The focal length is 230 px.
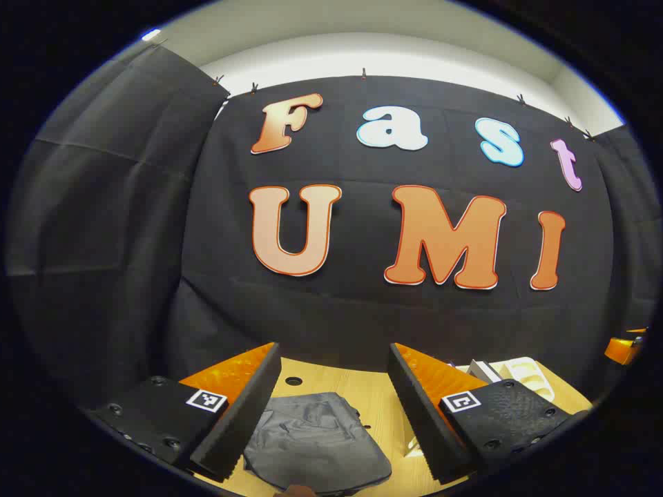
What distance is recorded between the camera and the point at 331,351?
2.355 feet

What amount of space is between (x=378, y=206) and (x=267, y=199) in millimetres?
368

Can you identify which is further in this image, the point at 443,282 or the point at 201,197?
the point at 201,197

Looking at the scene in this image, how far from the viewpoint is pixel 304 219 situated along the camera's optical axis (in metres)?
0.69

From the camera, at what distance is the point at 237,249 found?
752 millimetres

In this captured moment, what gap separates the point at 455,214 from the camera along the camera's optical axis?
561mm

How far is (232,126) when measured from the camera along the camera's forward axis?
75.6cm

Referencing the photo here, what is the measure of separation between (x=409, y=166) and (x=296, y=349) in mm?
812

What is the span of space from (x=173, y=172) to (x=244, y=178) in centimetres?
34.7

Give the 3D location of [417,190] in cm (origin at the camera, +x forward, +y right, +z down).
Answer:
(57.0, 24.2, -18.5)

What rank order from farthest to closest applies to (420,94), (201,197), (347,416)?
(201,197)
(420,94)
(347,416)

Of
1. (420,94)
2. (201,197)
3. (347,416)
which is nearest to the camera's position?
(347,416)

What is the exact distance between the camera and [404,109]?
58.1cm

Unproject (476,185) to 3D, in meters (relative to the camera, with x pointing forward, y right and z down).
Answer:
(0.536, 0.434, -0.218)

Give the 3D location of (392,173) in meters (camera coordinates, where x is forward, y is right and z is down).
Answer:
(0.605, 0.181, -0.254)

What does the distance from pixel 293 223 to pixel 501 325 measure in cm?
83.9

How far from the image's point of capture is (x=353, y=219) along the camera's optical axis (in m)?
0.65

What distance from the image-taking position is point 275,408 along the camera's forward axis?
0.40 metres

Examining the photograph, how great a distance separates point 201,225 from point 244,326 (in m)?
0.49

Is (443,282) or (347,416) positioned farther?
(443,282)

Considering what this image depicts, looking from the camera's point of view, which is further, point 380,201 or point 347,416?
point 380,201

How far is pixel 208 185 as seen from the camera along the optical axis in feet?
2.51

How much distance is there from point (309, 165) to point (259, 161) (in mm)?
203
